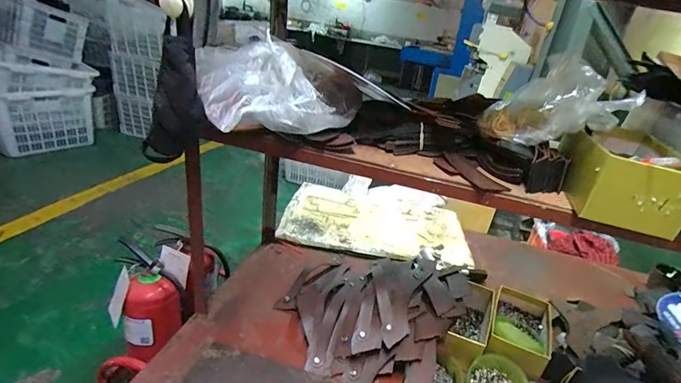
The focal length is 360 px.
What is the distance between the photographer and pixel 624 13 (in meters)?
1.71

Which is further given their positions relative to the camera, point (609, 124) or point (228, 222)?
point (228, 222)

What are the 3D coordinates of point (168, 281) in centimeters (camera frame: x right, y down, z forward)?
(-41.6, 22.2, 91.7)

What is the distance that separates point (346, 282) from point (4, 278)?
4.029 ft

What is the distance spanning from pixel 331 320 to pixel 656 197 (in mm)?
537

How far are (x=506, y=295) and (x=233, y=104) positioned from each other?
713 mm

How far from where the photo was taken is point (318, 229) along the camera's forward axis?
1.02m

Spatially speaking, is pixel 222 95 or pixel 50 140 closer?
pixel 222 95

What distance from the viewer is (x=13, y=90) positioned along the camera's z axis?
6.425 feet

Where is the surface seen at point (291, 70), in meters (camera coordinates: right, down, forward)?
(-0.062, -0.156, 0.481)

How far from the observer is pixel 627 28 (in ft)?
5.68

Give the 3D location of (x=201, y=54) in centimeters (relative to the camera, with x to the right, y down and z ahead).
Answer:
(-19.3, -19.1, 53.3)

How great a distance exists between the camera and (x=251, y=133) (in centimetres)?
53.5

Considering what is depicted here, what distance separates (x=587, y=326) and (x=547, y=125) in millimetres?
567

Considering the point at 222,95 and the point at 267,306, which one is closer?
the point at 222,95

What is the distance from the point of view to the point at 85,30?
233.5 cm

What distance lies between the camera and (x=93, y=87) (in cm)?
245.1

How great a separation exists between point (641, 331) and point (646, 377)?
181mm

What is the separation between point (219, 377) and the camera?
577 millimetres

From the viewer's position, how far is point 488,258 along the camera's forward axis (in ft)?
3.34

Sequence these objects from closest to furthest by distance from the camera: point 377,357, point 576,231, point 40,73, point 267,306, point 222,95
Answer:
point 222,95 < point 377,357 < point 267,306 < point 576,231 < point 40,73

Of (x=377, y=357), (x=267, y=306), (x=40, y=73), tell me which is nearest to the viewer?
(x=377, y=357)

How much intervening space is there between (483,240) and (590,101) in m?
0.71
